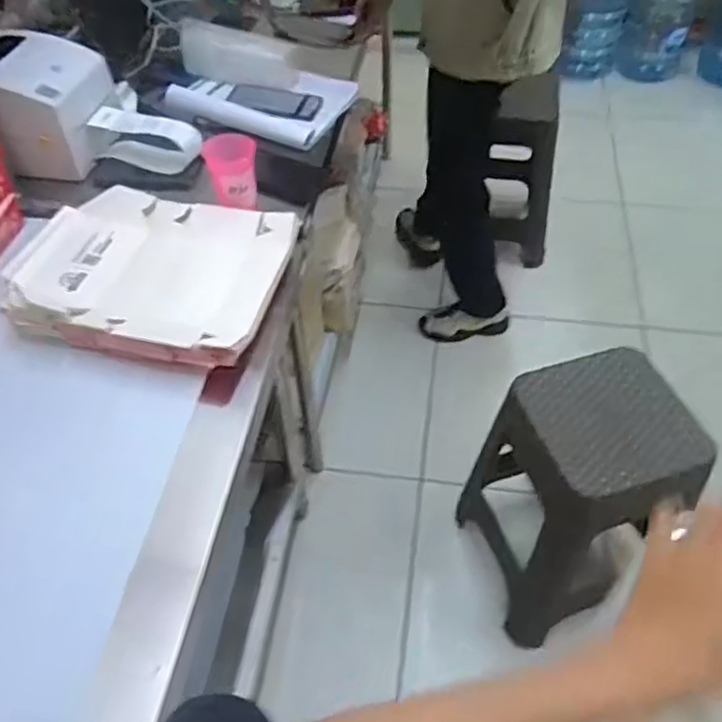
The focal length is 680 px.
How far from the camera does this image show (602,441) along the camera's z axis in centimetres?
113.7

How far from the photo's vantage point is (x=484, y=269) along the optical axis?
1.880 meters

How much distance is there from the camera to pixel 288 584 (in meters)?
1.467

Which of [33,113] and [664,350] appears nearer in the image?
[33,113]

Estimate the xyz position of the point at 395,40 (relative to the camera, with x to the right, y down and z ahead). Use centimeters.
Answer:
(12.1, -111.1, 234.9)

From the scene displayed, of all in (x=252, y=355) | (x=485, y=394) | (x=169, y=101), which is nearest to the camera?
(x=252, y=355)

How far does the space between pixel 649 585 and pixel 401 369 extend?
4.966 feet

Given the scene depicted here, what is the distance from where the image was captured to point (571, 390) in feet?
3.984

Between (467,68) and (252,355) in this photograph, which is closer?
(252,355)

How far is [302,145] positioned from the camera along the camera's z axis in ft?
3.817

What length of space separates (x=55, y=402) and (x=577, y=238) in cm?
168.7

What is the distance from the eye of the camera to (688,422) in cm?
115.7

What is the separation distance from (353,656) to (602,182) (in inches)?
66.69

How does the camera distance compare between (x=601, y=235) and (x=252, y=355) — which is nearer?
(x=252, y=355)

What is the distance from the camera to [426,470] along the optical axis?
5.621ft

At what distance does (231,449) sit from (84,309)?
0.964 ft

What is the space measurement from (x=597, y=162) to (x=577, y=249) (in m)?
0.324

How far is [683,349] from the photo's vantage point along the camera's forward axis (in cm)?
203.5

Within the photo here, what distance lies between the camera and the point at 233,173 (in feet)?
3.415

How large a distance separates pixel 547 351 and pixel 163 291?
4.460 ft

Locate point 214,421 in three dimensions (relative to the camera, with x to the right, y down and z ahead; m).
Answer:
(-0.185, 0.076, 0.851)

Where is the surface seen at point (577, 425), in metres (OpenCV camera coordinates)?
(0.371, 0.110, 1.157)

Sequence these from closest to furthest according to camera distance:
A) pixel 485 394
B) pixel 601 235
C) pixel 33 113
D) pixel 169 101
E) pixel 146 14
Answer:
pixel 33 113 < pixel 169 101 < pixel 146 14 < pixel 485 394 < pixel 601 235
